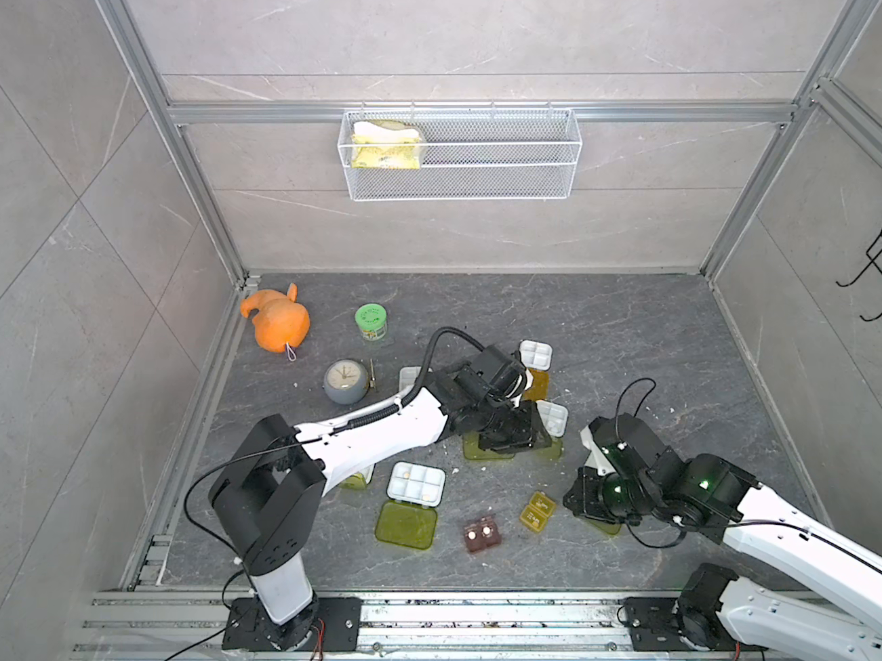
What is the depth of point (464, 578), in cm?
79.8
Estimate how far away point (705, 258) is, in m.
1.245
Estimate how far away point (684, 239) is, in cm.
120.2
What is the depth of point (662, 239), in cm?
119.9
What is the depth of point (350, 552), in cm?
82.4
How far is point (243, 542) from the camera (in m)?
0.457
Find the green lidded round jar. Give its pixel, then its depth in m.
(371, 318), 1.076 m
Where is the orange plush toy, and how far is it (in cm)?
(281, 322), 103.0 cm
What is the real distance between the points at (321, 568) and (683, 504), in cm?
57.7
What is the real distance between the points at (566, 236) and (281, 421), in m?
0.882
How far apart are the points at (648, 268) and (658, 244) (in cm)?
7.7
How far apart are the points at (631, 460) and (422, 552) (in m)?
0.411
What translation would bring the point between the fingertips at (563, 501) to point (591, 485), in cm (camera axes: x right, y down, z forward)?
1.9, -5.5, -8.6
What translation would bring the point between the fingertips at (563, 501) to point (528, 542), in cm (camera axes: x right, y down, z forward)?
-4.5, 9.3, 6.5
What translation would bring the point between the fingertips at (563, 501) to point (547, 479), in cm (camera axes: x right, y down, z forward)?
-0.1, 0.8, 12.5
